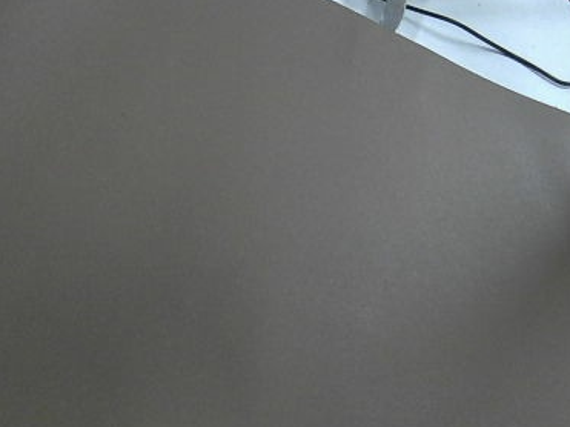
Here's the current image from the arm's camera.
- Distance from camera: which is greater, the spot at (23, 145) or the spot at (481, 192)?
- The spot at (481, 192).
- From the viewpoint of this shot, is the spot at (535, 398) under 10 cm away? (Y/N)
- N.
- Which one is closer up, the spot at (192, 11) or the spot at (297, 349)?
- The spot at (297, 349).
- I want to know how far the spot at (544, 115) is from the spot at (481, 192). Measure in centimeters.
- 7.0 cm.
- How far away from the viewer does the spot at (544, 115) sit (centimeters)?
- 36.8 cm.
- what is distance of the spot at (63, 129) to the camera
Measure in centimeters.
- 27.4 cm.
